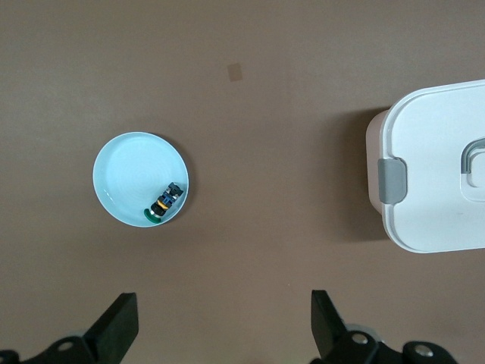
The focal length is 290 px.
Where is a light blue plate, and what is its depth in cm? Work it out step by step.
Position in the image: (137, 164)
Edges: (93, 179), (188, 179)
Size in the image = 188 - 93 = 95 px
Real size ≈ 18.4 cm
Distance = focal length × real size / size in the image = 290 × 18.4 / 95 = 56.2 cm
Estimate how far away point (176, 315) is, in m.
0.631
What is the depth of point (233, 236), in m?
0.591
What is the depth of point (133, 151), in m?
0.561
